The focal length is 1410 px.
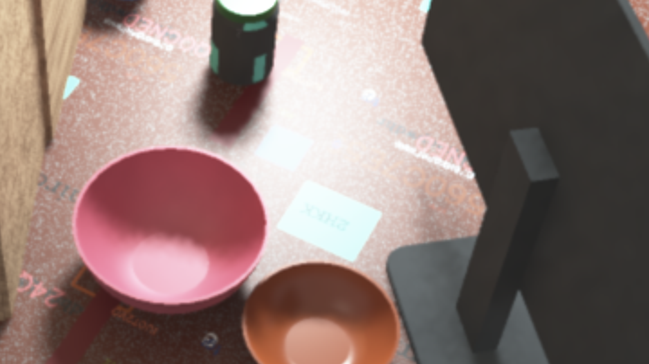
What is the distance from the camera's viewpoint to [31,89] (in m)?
1.38

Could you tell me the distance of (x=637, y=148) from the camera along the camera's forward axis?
1047 millimetres

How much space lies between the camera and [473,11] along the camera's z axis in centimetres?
134.0

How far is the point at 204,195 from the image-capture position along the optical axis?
1457 mm

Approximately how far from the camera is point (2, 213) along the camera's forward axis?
1270 millimetres

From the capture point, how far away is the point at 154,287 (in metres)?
1.41

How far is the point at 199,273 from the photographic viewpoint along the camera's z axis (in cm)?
142.7

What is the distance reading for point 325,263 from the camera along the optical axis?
1.40m

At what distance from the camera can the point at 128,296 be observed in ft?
4.33
